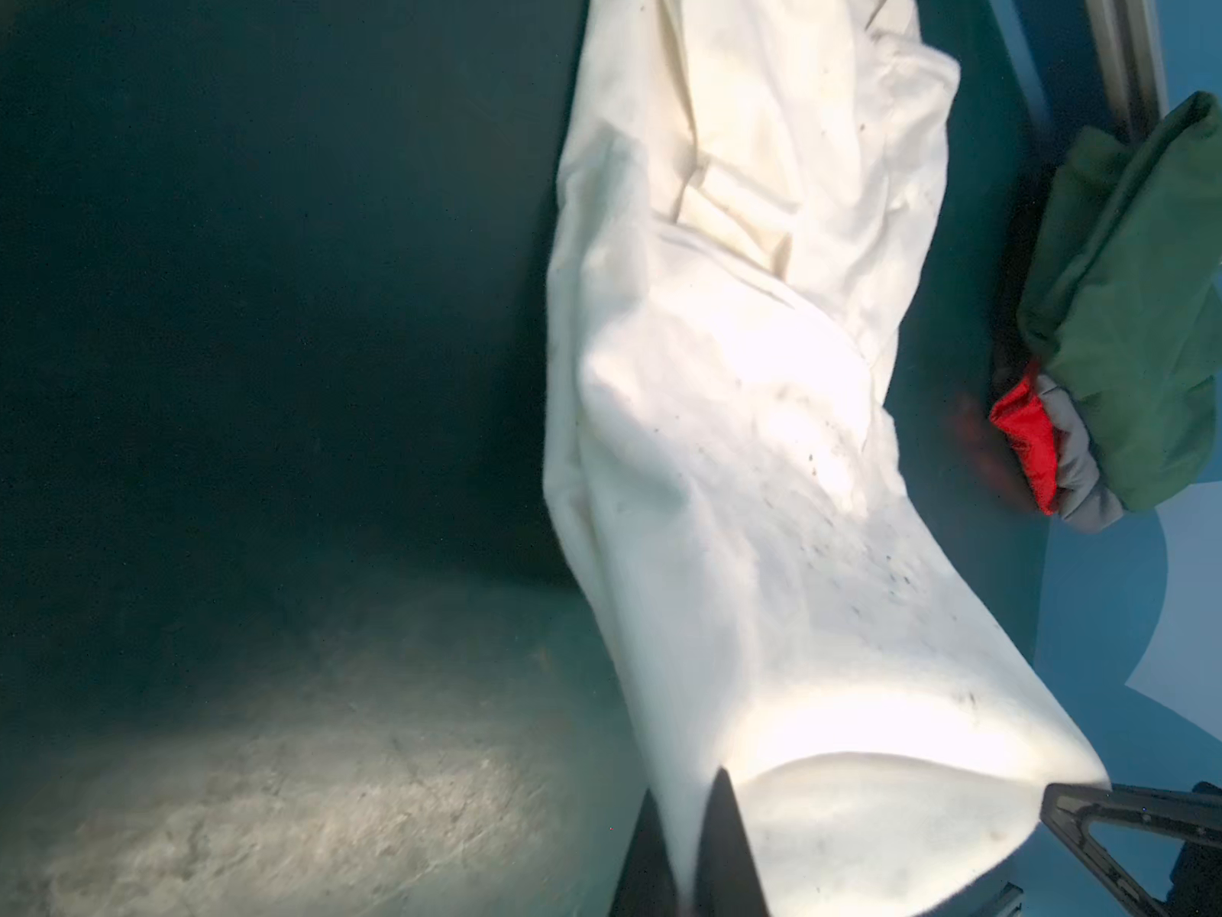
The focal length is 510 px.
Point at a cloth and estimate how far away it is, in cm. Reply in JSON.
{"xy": [1126, 322], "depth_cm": 37.4}
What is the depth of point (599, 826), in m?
0.20
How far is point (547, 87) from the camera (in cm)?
16.6
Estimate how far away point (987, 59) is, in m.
0.40
